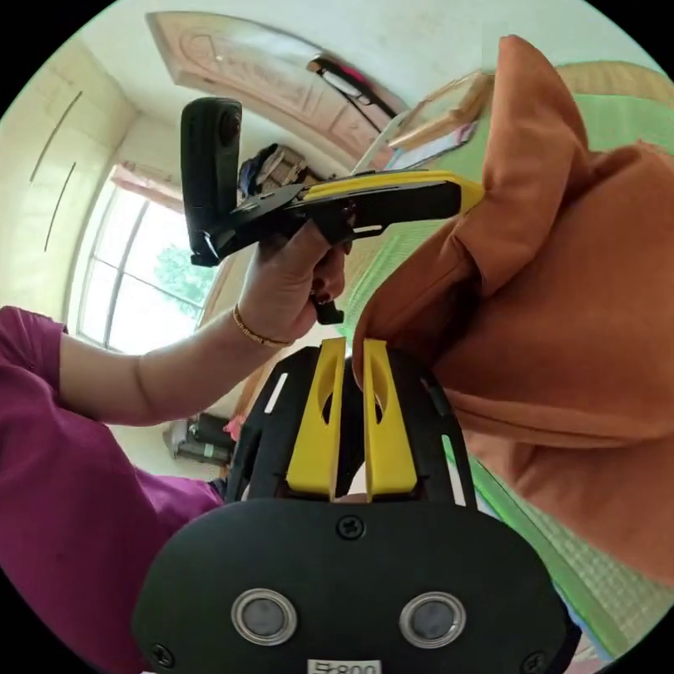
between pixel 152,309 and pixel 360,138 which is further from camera Pixel 152,309
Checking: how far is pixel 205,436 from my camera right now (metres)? Approximately 2.68 metres
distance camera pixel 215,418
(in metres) Approximately 2.99 metres
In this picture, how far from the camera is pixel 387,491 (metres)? Approximately 0.06 metres
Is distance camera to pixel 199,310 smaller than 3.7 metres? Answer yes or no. Yes
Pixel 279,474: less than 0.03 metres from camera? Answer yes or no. No
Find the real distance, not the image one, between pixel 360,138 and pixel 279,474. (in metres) Approximately 1.82 metres
